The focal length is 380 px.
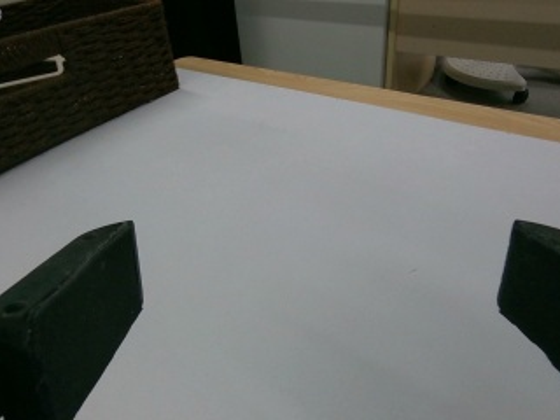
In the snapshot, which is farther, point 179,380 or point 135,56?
point 135,56

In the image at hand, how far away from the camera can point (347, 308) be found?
9.30 inches

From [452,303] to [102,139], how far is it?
1.367 feet

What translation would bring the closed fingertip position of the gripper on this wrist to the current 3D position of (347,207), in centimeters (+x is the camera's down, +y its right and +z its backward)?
(-0.9, 4.5, -20.0)

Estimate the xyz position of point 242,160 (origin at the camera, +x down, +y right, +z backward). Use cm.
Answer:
(-5.1, -3.8, -38.9)

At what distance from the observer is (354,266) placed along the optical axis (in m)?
0.261

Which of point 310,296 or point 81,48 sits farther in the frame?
point 81,48

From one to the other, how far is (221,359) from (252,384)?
0.081 ft

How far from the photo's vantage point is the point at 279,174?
0.361 meters

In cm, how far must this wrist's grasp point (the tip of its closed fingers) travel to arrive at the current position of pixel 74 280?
6.5

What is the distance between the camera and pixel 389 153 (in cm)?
37.0

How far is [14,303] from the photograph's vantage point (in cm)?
6.1

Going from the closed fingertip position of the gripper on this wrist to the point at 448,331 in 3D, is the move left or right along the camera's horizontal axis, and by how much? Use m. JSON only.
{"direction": "right", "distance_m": 0.087}

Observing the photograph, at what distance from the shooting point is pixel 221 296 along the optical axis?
25.4 centimetres

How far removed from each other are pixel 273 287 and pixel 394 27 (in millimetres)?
1435

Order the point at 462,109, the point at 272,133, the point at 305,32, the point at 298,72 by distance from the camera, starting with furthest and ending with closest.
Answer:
the point at 298,72, the point at 305,32, the point at 462,109, the point at 272,133

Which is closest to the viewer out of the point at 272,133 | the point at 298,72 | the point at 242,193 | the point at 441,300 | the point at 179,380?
the point at 179,380

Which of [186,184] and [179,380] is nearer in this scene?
[179,380]

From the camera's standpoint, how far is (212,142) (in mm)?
424

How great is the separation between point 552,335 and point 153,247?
0.270 m

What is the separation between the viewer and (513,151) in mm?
351

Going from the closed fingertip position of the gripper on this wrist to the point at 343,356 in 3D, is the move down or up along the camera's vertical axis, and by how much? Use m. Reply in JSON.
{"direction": "down", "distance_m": 0.075}

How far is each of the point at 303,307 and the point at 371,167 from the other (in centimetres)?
16.7

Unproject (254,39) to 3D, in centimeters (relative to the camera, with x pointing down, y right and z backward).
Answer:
(-74.9, -11.1, -166.5)

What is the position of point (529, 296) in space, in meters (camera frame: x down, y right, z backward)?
(0.020, 0.056, -0.084)

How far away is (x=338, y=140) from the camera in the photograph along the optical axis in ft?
1.306

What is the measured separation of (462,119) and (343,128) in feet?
0.483
